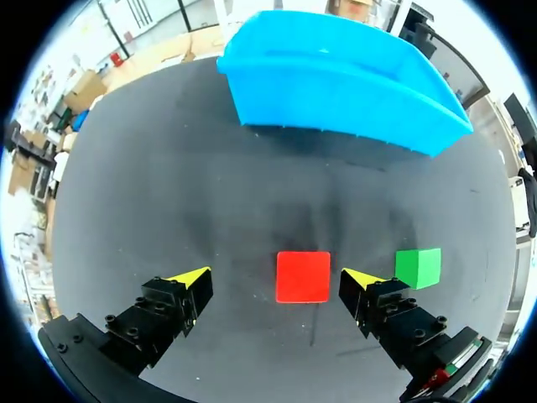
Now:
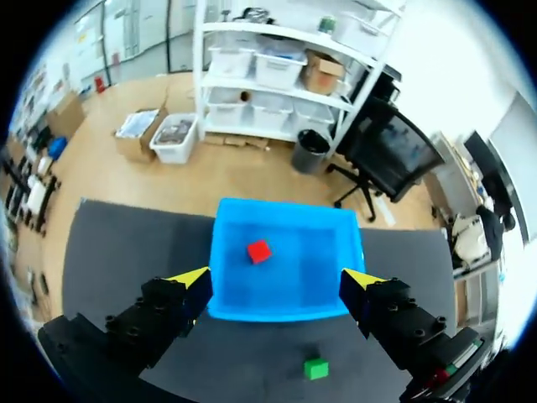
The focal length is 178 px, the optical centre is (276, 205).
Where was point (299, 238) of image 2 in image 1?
[357, 67]
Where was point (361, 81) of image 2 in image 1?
[393, 17]
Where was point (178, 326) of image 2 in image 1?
on the gripper
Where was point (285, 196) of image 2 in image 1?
hidden
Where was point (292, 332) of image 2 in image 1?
[375, 175]
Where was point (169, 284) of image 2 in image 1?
on the gripper
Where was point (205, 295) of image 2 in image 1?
on the gripper
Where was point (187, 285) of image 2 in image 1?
on the gripper
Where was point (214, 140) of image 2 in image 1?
hidden
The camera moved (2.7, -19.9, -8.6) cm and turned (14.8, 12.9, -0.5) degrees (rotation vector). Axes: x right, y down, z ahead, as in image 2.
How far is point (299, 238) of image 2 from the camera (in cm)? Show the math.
Same point in image 1: (357, 67)
Lens distortion: too large to triangulate
Depth ≈ 32.1 cm
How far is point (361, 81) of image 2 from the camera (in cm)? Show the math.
Same point in image 1: (393, 17)
Lens distortion: too large to triangulate
Depth ≈ 113.3 cm
